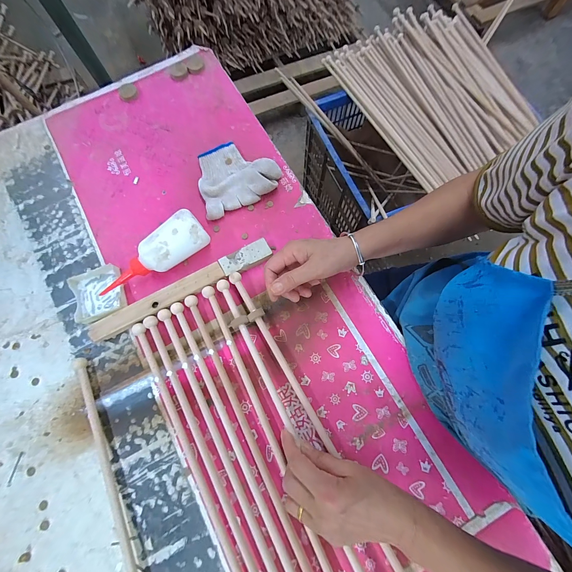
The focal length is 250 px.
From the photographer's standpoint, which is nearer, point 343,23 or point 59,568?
point 59,568

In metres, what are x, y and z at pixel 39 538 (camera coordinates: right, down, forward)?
(-0.314, 0.322, 0.322)

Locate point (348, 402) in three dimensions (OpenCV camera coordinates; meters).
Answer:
(0.089, 0.165, 0.358)

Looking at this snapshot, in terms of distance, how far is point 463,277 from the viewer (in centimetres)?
28.4

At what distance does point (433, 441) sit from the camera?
1.120 feet

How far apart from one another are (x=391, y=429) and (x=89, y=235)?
1.841ft

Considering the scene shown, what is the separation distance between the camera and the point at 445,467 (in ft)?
1.093

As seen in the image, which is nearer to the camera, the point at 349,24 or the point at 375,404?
the point at 375,404

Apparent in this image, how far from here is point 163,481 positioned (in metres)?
0.338

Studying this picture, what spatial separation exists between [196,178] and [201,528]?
0.523m

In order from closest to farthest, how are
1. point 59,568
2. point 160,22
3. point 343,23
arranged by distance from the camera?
point 59,568 → point 160,22 → point 343,23

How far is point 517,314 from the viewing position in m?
0.187

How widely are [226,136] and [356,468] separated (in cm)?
55.8

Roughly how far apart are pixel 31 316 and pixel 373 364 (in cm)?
53.0

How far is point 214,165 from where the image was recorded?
1.468 feet

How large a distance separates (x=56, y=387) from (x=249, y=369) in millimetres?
283

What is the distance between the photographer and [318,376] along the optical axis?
1.204 feet

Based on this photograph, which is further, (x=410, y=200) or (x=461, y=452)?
(x=410, y=200)

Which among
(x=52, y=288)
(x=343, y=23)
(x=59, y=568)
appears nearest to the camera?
(x=59, y=568)

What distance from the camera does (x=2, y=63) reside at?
3.248 ft

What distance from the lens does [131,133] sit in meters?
0.479

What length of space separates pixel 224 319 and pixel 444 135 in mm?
847

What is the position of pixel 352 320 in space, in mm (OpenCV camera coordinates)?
(101, 53, 387)
